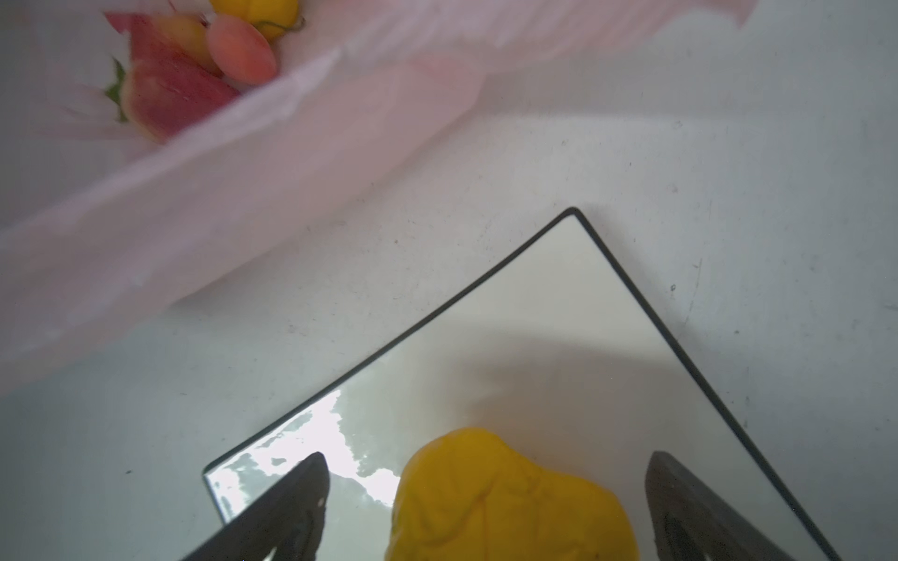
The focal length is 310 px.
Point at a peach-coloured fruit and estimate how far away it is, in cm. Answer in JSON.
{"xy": [241, 51], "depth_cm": 21.1}
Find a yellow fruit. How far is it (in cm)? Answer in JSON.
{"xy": [510, 519], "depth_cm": 9.7}
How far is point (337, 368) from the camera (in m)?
0.168
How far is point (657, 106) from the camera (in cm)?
15.5
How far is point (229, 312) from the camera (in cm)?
19.8
